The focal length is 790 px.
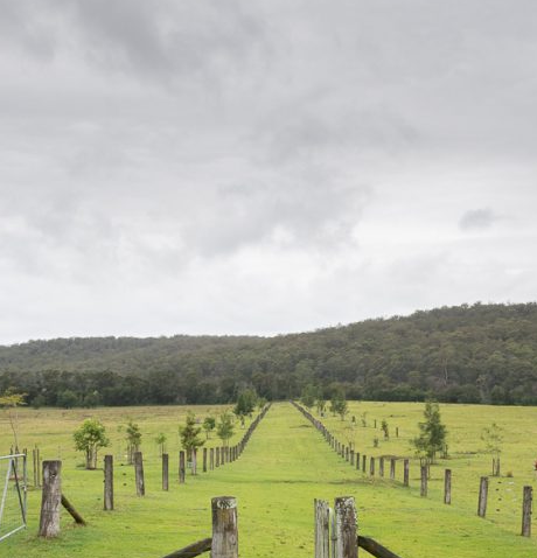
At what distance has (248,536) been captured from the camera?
15897mm

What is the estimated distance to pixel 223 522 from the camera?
29.4 ft

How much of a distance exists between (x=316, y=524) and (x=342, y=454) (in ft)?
138

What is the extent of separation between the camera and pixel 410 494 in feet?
104

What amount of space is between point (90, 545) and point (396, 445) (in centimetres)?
5119

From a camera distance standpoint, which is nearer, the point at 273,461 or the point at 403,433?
the point at 273,461

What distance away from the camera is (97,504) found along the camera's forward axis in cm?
2060

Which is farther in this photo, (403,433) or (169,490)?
(403,433)

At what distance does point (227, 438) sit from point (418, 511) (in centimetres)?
4586

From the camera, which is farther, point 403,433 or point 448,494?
point 403,433

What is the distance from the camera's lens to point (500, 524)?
23430 mm

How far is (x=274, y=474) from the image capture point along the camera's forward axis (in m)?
38.5

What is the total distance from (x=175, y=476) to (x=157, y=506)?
600 inches

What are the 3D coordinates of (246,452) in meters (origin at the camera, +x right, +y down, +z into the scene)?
(-1.54, 12.45, 55.49)

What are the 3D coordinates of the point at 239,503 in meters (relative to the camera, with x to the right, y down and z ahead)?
(-0.85, 6.74, 23.12)

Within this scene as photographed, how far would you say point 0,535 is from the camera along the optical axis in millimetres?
14411

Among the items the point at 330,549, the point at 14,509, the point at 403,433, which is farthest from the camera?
the point at 403,433

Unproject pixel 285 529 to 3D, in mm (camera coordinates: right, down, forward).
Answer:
(390, 5771, 17714)

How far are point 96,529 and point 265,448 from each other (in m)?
43.1

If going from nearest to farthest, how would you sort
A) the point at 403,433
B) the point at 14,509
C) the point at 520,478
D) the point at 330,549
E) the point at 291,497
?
1. the point at 330,549
2. the point at 14,509
3. the point at 291,497
4. the point at 520,478
5. the point at 403,433

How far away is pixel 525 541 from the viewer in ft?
63.1

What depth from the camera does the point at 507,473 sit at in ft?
140

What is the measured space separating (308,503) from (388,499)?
506cm
